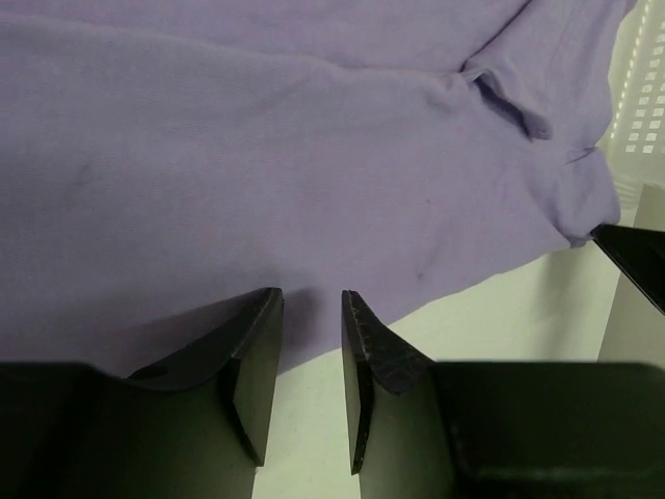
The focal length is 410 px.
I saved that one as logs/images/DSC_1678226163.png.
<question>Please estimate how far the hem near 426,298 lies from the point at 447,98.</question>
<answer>My estimate is 102 millimeters.</answer>
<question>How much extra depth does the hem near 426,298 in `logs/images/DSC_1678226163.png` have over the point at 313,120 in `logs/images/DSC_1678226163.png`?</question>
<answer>Close to 76 millimeters.</answer>
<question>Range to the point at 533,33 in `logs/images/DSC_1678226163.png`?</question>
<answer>Looks like 222 millimeters.</answer>
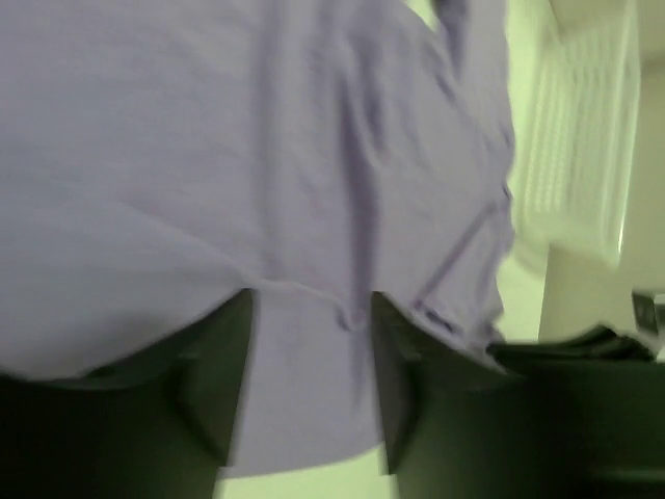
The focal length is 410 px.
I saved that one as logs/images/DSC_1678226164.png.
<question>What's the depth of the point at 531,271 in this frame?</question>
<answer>The depth is 664 millimeters.</answer>
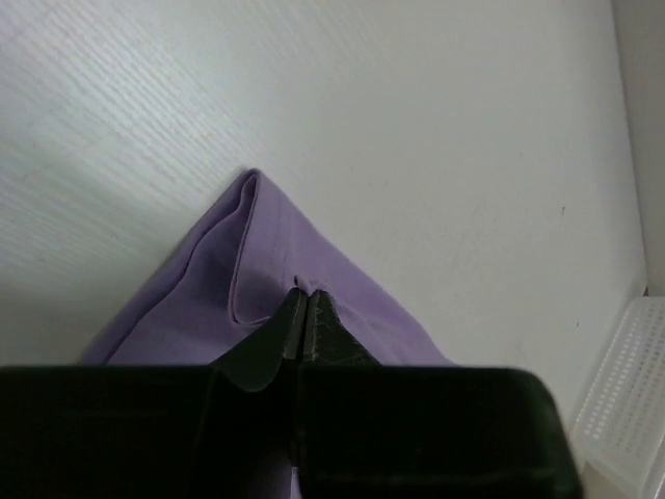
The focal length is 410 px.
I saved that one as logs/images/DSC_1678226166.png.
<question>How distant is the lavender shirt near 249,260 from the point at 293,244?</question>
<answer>I'd say 27 millimeters.</answer>
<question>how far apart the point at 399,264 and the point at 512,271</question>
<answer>Close to 170 millimeters.</answer>
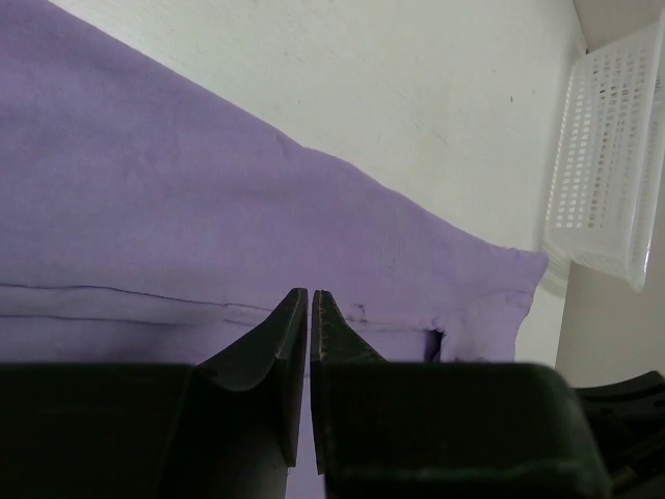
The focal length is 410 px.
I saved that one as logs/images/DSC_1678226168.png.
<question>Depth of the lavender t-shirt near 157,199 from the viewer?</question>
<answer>The depth is 170 millimeters.</answer>
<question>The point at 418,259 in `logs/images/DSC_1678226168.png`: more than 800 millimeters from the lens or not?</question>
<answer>no</answer>
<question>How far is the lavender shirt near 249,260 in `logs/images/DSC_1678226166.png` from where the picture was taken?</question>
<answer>Roughly 194 millimeters from the viewpoint.</answer>
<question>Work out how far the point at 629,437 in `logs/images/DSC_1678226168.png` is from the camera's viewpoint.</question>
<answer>Roughly 288 millimeters.</answer>
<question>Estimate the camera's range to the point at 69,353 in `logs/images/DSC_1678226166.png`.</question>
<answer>157 millimeters from the camera.</answer>
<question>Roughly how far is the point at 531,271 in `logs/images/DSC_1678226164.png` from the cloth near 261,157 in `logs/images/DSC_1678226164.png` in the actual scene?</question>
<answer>The distance is about 585 millimeters.</answer>
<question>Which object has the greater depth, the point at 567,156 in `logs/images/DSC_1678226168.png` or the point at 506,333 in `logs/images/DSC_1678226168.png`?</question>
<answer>The point at 567,156 in `logs/images/DSC_1678226168.png` is deeper.</answer>
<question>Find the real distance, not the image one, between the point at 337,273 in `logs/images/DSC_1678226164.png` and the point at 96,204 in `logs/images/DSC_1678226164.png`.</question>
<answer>Roughly 159 millimeters in a straight line.</answer>
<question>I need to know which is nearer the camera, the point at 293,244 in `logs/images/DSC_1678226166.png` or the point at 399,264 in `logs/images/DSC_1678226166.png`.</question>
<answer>The point at 293,244 in `logs/images/DSC_1678226166.png` is closest.</answer>
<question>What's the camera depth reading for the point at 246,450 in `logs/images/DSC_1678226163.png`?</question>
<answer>The point at 246,450 in `logs/images/DSC_1678226163.png` sits about 92 millimeters away.</answer>
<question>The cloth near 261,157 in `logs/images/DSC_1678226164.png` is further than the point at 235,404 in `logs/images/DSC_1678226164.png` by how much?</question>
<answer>About 101 millimeters.</answer>
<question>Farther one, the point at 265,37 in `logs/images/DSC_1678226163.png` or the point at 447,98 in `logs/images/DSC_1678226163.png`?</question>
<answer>The point at 447,98 in `logs/images/DSC_1678226163.png` is the farther one.</answer>
